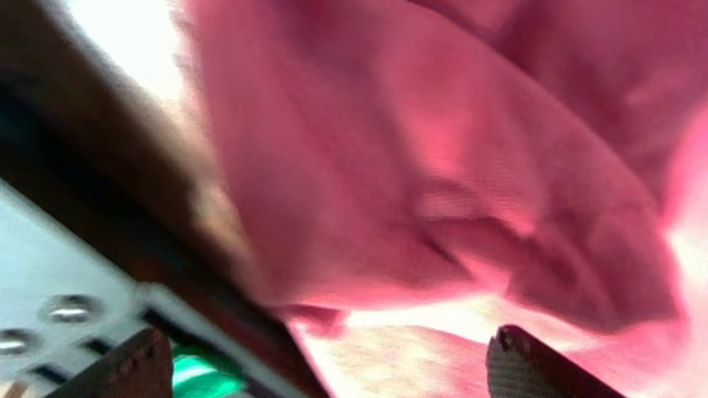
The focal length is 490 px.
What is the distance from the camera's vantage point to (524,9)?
105mm

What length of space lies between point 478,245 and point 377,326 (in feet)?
0.150

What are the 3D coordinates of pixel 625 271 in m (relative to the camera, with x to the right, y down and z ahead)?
(0.083, 0.022, 0.154)

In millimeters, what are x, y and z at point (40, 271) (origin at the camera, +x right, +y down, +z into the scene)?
(-63, 15, 95)

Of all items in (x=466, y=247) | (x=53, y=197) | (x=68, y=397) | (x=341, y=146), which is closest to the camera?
(x=68, y=397)

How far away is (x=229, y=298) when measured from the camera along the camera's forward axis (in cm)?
14.4

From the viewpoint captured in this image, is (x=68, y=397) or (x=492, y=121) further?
(x=492, y=121)

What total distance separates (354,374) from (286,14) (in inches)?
4.73

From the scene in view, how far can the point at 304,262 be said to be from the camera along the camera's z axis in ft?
0.437

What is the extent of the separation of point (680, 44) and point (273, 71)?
9.3cm

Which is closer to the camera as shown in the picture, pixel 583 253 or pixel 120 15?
pixel 120 15

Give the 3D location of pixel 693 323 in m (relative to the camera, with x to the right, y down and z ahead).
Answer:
(0.127, 0.046, 0.191)

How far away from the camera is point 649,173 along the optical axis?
13.9cm

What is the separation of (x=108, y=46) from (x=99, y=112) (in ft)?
0.055

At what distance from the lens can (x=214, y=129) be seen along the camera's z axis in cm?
11.3

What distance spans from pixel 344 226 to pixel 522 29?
6.2 cm

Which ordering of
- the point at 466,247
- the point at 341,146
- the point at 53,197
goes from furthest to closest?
the point at 466,247
the point at 341,146
the point at 53,197

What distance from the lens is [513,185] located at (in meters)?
0.129

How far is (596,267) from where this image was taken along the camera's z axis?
15.1cm

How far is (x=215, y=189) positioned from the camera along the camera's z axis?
12.5 cm

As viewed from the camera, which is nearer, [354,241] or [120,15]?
[120,15]

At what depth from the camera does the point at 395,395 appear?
177 mm

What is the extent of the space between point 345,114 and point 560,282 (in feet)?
0.281
